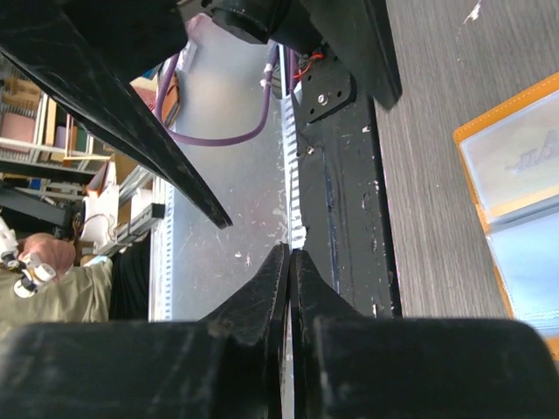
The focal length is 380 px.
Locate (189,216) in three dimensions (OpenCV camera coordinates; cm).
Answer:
(-14.9, 1.1, 64.3)

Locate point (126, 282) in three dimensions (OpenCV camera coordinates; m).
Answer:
(-0.410, 0.196, 1.031)

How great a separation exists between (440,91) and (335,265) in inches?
6.87

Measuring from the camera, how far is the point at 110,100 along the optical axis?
0.381ft

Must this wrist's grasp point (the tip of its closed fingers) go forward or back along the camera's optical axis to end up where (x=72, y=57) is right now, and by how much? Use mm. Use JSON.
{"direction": "back", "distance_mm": 41}

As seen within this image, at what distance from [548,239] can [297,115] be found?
0.282 m

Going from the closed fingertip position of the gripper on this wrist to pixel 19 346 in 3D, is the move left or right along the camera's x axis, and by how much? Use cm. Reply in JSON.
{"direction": "left", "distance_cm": 2.6}

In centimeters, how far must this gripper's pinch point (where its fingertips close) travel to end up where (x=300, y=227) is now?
25.3

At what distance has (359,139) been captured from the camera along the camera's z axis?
34.9 cm

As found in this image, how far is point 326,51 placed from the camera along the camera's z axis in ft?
1.267

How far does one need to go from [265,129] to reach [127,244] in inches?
25.58

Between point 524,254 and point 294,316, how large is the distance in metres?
0.194

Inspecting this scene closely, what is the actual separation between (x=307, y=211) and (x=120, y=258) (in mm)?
828

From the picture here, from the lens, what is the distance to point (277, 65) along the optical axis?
0.481 m

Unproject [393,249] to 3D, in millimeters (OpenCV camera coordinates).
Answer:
(95, 33, 309)

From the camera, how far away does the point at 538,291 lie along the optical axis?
0.677 feet

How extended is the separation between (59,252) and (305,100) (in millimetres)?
785

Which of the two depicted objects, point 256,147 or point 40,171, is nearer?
point 256,147

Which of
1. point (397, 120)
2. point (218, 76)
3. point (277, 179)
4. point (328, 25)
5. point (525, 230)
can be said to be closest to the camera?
point (328, 25)

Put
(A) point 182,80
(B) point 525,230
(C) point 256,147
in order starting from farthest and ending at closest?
1. (A) point 182,80
2. (C) point 256,147
3. (B) point 525,230

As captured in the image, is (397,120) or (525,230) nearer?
(525,230)

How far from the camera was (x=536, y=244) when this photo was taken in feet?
0.690

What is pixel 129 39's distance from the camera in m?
0.150

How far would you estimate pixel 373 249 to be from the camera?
0.321 meters

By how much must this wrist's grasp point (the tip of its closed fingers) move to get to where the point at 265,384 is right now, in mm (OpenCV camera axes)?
(-6, 9, -93)

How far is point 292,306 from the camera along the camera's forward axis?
8.8 centimetres

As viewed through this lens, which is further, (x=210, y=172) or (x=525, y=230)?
(x=210, y=172)
